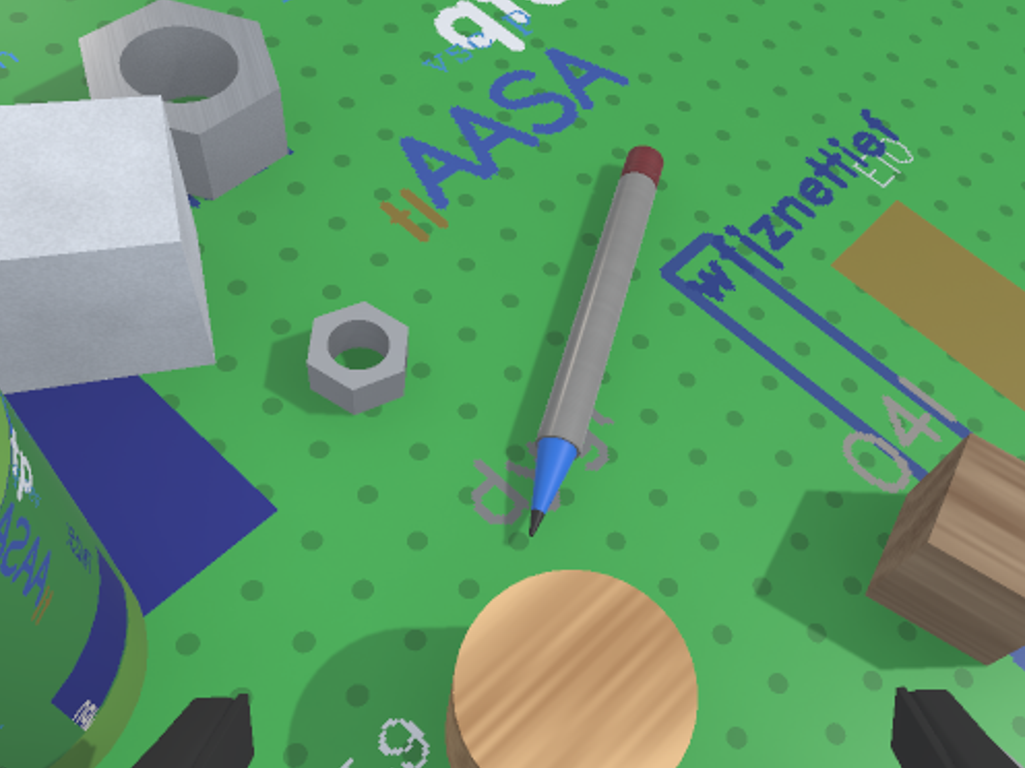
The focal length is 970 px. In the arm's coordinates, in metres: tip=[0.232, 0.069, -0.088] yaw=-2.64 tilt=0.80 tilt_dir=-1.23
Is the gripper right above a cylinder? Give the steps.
Cylinder: pixel (569, 705)
Going straight down, the gripper lands at: (565, 734)
Offset right in the image ≈ 0.000 m
Offset up in the image ≈ 0.004 m
Image right, in the arm's axes = (cos(yaw), sin(yaw)) = (cos(-2.64), sin(-2.64)) = (-0.877, -0.481)
Image up, in the arm's axes = (-sin(yaw), cos(yaw)) = (0.481, -0.877)
Move = offset right × image right + offset up × image up = 0.000 × (-0.877, -0.481) + 0.004 × (0.481, -0.877) = (0.002, -0.004) m
New position = tip + move = (0.232, 0.069) + (0.002, -0.004) = (0.234, 0.065) m
Distance to move = √(0.002² + (-0.004)²) = 0.004 m
Lined up (within 0.02 m)? 0.004 < 0.02, so yes
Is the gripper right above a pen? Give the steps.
Pen: pixel (594, 329)
Going straight down, the gripper lands at: (565, 734)
Offset right in the image ≈ 0.009 m
Offset up in the image ≈ 0.091 m
Image right, in the arm's axes = (cos(yaw), sin(yaw)) = (cos(-2.64), sin(-2.64)) = (-0.877, -0.481)
Image up, in the arm's axes = (-sin(yaw), cos(yaw)) = (0.481, -0.877)
Move = offset right × image right + offset up × image up = 0.009 × (-0.877, -0.481) + 0.091 × (0.481, -0.877) = (0.036, -0.084) m
New position = tip + move = (0.232, 0.069) + (0.036, -0.084) = (0.268, -0.015) m
Distance to move = √(0.036² + (-0.084)²) = 0.091 m
Lined up (within 0.02 m)? 0.091 ≥ 0.02, so no
